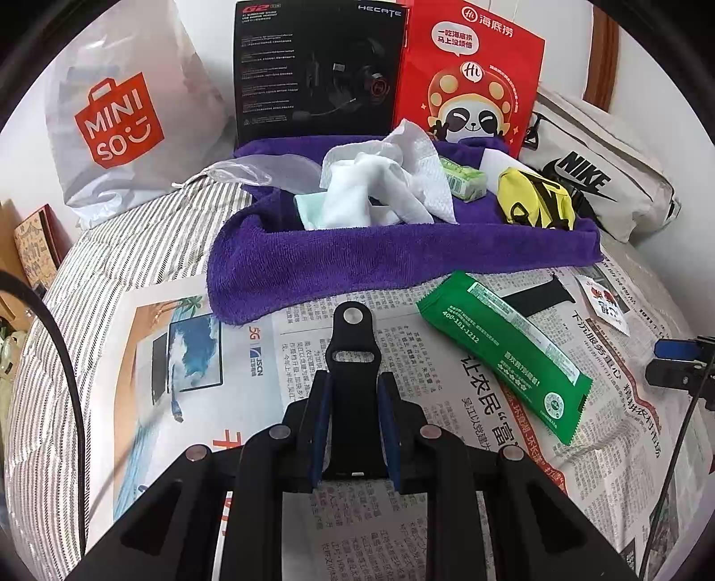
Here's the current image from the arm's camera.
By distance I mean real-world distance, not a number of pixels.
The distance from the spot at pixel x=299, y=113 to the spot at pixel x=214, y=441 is 35.9 centimetres.
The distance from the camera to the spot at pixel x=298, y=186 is 19.6 centimetres.
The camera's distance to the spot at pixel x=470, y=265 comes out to 17.7 centimetres.
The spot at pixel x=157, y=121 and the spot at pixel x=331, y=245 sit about 24.3 centimetres from each other.
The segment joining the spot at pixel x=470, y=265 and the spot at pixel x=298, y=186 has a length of 14.2 centimetres.
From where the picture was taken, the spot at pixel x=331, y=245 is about 14.4 centimetres away.
